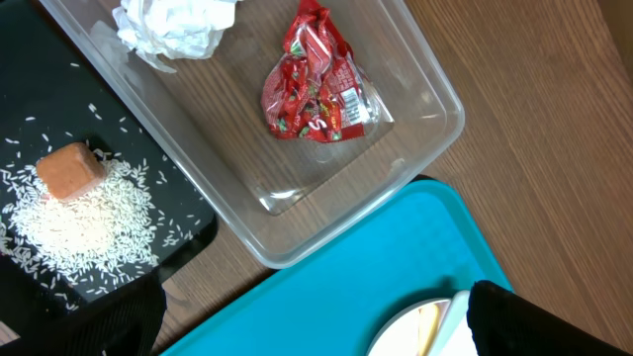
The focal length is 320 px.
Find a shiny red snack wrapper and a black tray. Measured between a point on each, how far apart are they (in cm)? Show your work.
Shiny red snack wrapper: pixel (315, 100), depth ≈ 28.7 cm
Black tray: pixel (51, 88), depth ≈ 27.2 cm
Gap in the image plane ≈ 22.5 cm
Depth gap = 28.7 − 27.2 = 1.5 cm
Total distance = √(gap in the image plane² + depth gap²) = √(22.5² + 1.5²) = 22.5 cm
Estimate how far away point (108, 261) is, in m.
0.298
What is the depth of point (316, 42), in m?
0.268
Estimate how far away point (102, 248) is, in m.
0.295
